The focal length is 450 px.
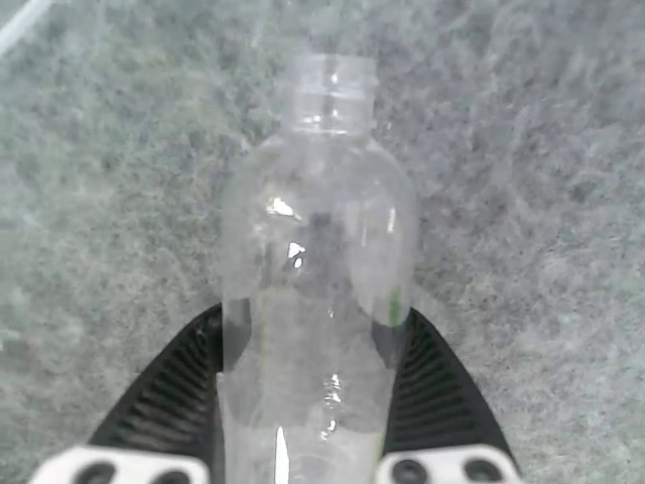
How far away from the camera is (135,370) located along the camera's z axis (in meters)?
0.132

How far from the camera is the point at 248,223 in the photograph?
4.53 inches

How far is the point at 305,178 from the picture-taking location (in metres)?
0.111

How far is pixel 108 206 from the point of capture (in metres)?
0.115

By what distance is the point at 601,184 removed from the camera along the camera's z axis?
0.125 meters

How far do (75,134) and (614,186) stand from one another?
0.140 meters

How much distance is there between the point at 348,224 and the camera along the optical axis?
11.6 centimetres

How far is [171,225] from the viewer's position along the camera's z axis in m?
0.118

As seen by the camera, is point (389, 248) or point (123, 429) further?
point (389, 248)

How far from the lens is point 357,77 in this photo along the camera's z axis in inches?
4.24

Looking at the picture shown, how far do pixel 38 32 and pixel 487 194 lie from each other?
0.377ft

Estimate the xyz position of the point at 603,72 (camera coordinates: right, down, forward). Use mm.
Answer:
(68, -43, 114)

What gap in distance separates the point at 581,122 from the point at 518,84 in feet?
0.067

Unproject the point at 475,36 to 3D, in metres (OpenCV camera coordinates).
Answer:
(0.034, -0.049, 0.109)

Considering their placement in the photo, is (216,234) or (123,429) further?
(216,234)

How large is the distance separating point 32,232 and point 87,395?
5.1 centimetres

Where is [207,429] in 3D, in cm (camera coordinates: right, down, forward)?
(-2.4, 3.6, 8.7)

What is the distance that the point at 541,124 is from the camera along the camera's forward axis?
11.7 cm

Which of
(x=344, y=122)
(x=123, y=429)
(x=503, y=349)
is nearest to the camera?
(x=123, y=429)

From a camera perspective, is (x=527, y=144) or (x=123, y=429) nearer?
(x=123, y=429)

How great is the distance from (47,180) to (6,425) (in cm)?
7.9

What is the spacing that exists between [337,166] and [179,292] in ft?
0.183

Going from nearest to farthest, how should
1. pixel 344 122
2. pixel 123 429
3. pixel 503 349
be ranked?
pixel 123 429, pixel 344 122, pixel 503 349
